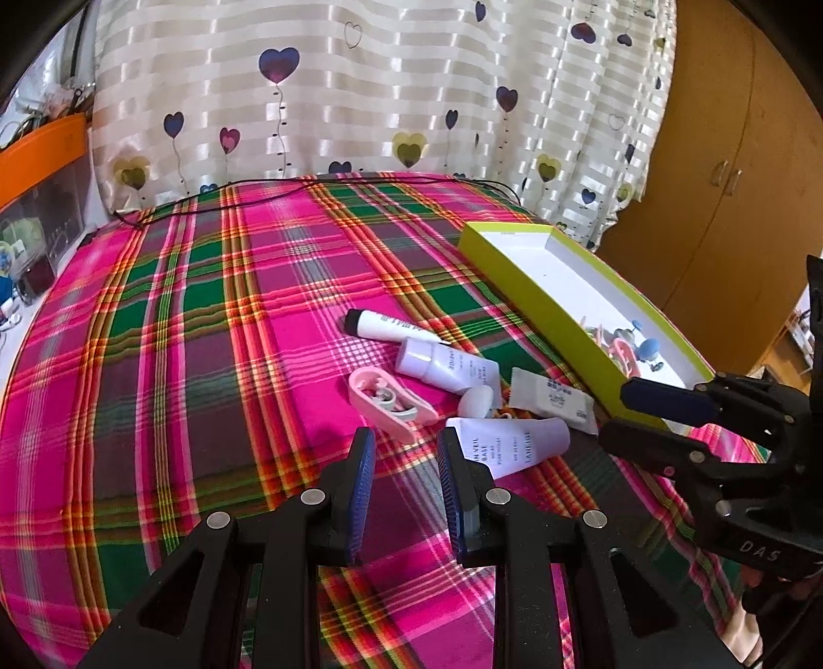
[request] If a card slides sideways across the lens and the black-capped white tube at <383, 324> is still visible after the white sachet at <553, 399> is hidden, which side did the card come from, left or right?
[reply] Right.
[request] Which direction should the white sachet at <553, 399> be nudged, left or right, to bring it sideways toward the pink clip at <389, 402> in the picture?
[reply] Left.
